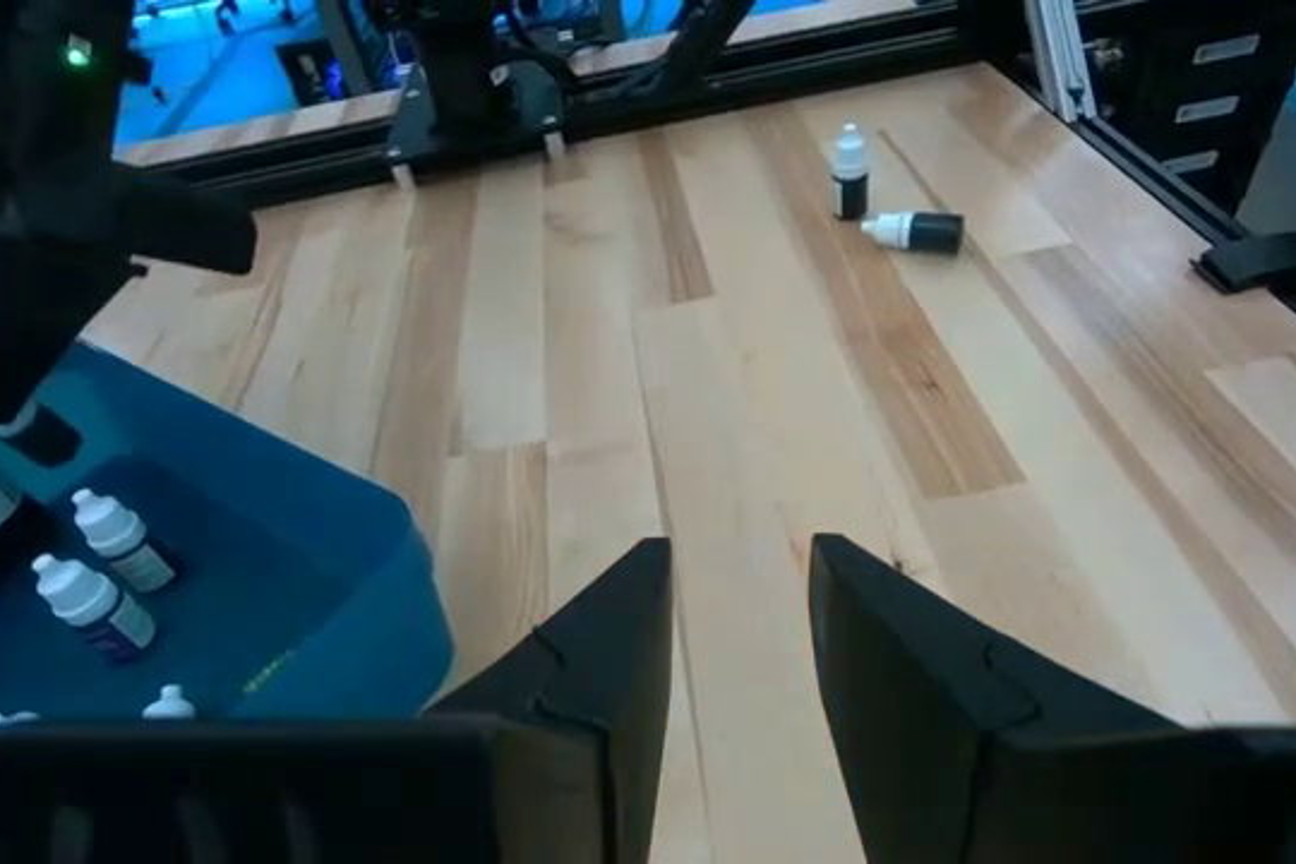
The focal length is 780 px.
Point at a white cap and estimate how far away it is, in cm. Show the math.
Location: (80, 591)
Edge pixels: (42, 556), (101, 615)
Size in the image = sqrt((101 - 42)^2 + (615 - 556)^2) = 83 px
Physical size ≈ 2.7 cm
Distance from the camera = focal length * physical size / size in the image = 780 * 2.7 / 83 = 25.4 cm
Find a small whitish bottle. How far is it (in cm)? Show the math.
Location: (111, 526)
Edge pixels: (75, 493), (167, 584)
Size in the image = sqrt((167 - 75)^2 + (584 - 493)^2) = 129 px
Physical size ≈ 4.7 cm
Distance from the camera = focal length * physical size / size in the image = 780 * 4.7 / 129 = 28.4 cm
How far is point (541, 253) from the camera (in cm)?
44.8
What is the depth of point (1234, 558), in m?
0.249
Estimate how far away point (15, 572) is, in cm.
32.7
